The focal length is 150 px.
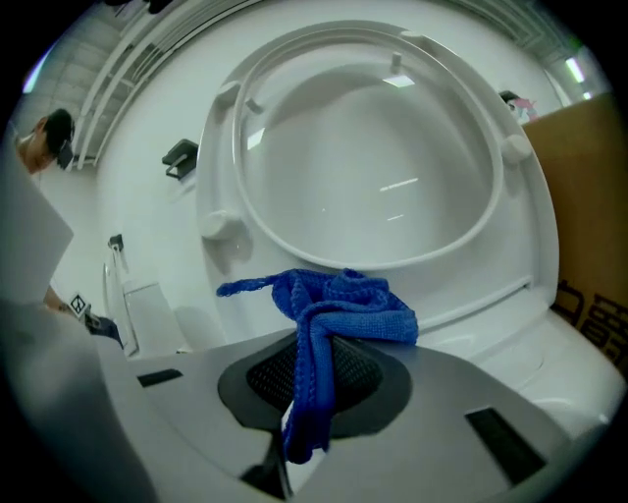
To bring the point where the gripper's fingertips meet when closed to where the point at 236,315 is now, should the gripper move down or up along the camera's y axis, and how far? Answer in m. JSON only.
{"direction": "down", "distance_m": 0.027}

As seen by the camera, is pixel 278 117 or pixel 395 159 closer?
pixel 395 159

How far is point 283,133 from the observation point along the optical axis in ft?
0.589

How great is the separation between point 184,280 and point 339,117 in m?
0.605

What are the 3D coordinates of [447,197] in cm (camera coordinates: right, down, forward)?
(15.0, -6.1, 13.0)

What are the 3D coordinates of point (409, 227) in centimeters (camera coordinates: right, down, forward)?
(10.2, -2.7, 14.5)

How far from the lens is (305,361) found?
3.29 inches

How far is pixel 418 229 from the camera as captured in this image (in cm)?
14.3

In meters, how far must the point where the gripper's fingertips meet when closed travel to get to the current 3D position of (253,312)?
0.102

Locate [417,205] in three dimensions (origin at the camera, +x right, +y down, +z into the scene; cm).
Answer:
(11.2, -5.1, 14.2)

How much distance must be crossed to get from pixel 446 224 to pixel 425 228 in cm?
2.8

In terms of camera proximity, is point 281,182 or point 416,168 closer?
point 416,168

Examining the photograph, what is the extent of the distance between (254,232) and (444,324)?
9.36 inches

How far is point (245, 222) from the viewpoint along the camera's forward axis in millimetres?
185

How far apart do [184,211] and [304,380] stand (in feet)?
2.065

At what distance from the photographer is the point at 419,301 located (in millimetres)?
117

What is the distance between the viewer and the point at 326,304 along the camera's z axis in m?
0.097

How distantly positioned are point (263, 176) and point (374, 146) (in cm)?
15.0

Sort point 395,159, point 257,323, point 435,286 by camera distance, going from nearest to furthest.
point 435,286, point 395,159, point 257,323

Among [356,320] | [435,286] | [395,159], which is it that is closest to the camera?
[356,320]

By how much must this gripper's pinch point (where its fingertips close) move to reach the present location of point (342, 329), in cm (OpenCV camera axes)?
(2.4, -0.3, -2.0)

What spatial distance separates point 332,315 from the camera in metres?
0.093

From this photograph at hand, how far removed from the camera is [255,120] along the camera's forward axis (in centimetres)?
18.8

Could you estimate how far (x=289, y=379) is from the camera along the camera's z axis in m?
0.077

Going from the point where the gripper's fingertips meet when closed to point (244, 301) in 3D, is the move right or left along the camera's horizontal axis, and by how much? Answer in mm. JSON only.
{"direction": "left", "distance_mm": 84}

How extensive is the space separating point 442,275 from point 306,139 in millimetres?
233

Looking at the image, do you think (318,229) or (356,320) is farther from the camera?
(318,229)
